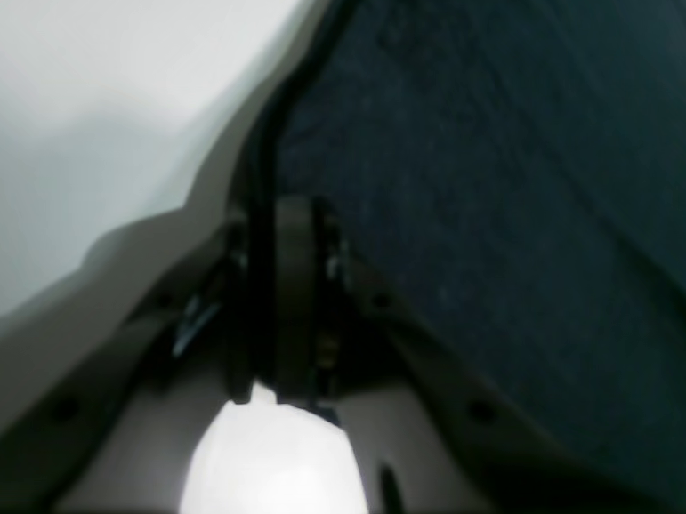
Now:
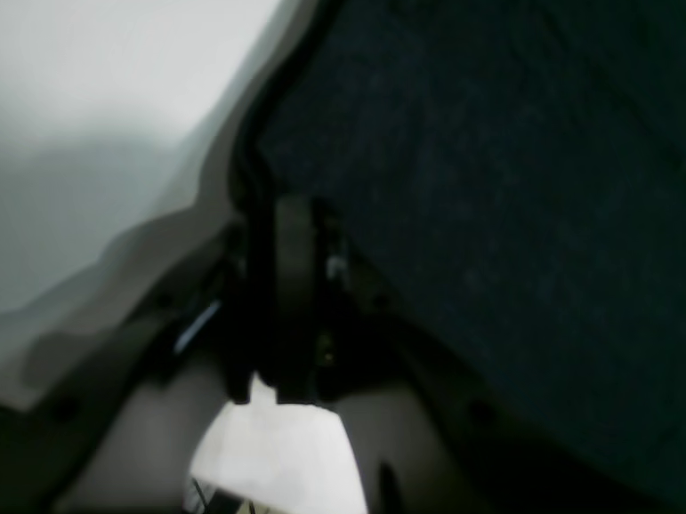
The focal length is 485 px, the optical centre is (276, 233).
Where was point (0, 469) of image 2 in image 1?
on the gripper
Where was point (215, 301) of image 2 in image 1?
on the gripper
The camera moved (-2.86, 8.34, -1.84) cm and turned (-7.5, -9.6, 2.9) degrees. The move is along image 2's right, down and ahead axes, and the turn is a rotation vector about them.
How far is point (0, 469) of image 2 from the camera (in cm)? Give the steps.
In image 1: it moves with the camera, so can't triangulate
Depth ~ 5.3 cm
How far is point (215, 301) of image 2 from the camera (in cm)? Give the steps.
In image 1: it moves with the camera, so can't triangulate
Depth ~ 8.6 cm
